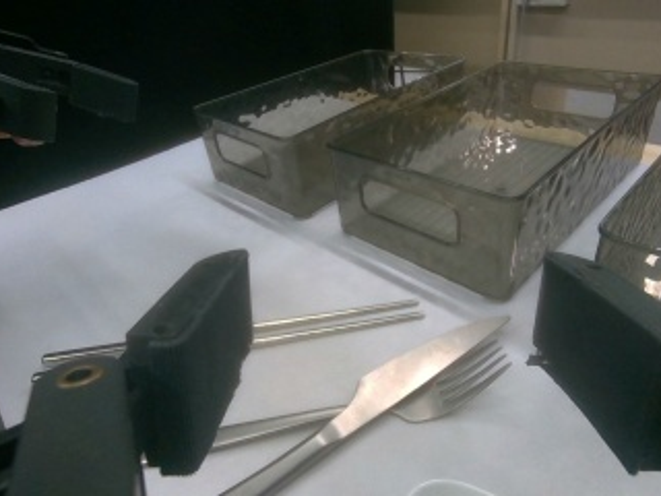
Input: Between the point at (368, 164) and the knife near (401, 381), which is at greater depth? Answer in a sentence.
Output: It's the point at (368, 164).
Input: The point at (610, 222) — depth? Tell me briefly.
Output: Looks like 21.1 cm.
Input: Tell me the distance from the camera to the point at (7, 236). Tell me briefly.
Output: Depth: 44.0 cm.
